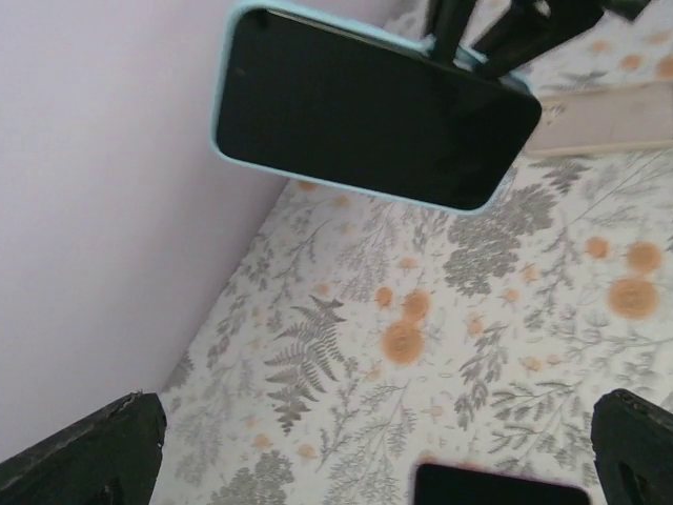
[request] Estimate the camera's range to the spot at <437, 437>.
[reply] Approximately 42.3 cm.
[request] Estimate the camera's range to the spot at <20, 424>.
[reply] Approximately 49.3 cm.
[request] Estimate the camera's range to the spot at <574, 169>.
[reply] Approximately 45.5 cm.
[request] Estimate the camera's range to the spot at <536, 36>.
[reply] Approximately 18.9 cm.
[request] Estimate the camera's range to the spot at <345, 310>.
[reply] Approximately 52.1 cm.
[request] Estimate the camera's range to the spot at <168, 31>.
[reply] Approximately 45.1 cm.
